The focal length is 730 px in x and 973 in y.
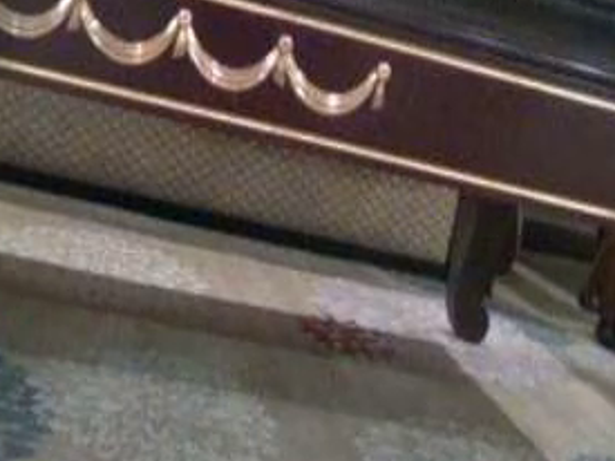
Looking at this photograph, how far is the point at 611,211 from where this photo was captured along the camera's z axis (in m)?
0.88

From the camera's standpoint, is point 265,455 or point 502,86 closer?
point 502,86

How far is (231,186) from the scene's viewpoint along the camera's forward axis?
75.61 inches

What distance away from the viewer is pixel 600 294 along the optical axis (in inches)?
74.66

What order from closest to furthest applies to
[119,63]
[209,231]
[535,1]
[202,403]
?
1. [119,63]
2. [535,1]
3. [202,403]
4. [209,231]

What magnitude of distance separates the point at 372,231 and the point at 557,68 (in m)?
1.20

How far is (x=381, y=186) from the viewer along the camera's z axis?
2006 millimetres

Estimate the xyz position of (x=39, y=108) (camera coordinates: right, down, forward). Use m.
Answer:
(-0.684, -0.235, 1.779)

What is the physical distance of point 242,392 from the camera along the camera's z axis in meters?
1.05

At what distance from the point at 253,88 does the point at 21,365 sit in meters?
0.44

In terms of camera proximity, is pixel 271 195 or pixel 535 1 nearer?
pixel 535 1

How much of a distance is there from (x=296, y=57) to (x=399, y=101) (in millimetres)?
120

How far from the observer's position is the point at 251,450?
2.963ft

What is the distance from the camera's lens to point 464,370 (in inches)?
55.83

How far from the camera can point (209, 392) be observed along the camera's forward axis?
102.1cm

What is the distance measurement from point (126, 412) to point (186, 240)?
2.861ft

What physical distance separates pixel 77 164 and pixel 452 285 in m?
0.96

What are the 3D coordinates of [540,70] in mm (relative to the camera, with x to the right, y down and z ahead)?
(255, -133, 837)

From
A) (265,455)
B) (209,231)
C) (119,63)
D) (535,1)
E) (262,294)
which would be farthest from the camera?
(209,231)

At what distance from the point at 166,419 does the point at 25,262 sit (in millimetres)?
538

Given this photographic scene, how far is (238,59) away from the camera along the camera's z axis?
0.76m

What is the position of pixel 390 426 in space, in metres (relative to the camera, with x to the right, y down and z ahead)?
(0.121, 0.218, 1.088)

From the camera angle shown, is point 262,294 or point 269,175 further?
point 269,175
